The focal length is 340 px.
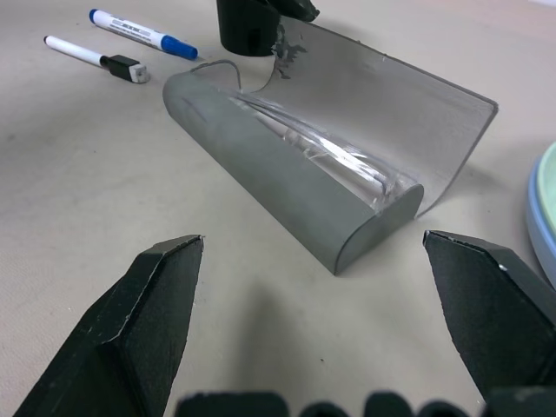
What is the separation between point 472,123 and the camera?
153 millimetres

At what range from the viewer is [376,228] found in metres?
0.136

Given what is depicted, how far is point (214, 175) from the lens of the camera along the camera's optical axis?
6.98 inches

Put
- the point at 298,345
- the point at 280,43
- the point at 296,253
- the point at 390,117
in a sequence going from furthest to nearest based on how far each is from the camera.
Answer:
the point at 280,43 → the point at 390,117 → the point at 296,253 → the point at 298,345

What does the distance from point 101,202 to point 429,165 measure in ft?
0.534

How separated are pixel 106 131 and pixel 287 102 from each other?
0.114 meters

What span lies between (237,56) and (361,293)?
22.4cm

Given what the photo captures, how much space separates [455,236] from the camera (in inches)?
3.71

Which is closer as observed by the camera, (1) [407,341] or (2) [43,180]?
(1) [407,341]

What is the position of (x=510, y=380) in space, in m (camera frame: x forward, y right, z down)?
(0.068, 0.048, 0.035)

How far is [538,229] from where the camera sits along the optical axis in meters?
0.146

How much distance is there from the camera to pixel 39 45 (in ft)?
0.916

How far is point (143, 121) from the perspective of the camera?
20.9 centimetres

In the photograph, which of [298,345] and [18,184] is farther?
[18,184]

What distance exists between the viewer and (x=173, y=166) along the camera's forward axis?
181 mm

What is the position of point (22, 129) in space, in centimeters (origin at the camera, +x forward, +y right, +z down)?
(19.7, -14.6, -4.6)

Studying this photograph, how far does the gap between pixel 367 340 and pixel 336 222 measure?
4.3 cm

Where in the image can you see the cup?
(249, 26)
